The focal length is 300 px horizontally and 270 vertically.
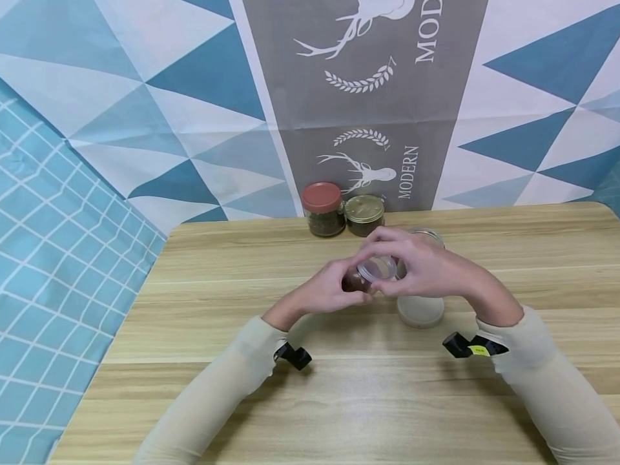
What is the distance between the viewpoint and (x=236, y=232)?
2.361 ft

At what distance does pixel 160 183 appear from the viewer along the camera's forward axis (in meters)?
0.651

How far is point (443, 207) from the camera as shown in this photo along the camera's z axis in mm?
659

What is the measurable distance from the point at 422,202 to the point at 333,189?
0.210m

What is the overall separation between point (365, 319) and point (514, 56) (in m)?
0.495

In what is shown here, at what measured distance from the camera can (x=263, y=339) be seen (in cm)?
40.7

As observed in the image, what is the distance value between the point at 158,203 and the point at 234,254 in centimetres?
21.0

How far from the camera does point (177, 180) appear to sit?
0.649 metres

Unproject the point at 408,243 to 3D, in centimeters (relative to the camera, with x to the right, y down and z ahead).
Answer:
(11.5, 1.4, 34.0)

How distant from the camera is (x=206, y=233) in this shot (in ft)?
2.416

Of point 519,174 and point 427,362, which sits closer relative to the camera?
point 427,362

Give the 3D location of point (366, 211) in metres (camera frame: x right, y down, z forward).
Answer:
(0.117, -0.048, 0.612)

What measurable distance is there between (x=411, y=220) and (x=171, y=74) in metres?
0.534

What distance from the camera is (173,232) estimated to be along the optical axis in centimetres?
76.0

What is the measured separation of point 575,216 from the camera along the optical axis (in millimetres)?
587

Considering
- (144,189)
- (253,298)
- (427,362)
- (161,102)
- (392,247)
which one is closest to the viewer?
(392,247)

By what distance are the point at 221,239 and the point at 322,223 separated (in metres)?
0.244

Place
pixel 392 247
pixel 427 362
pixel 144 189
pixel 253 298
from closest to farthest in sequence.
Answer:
pixel 392 247, pixel 427 362, pixel 253 298, pixel 144 189

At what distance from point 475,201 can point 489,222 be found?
0.060 m

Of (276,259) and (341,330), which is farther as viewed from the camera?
(276,259)

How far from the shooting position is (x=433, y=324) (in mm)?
486

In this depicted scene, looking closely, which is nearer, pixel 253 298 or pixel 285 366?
pixel 285 366

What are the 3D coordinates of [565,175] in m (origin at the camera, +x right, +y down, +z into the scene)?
(0.510, -0.128, 0.550)
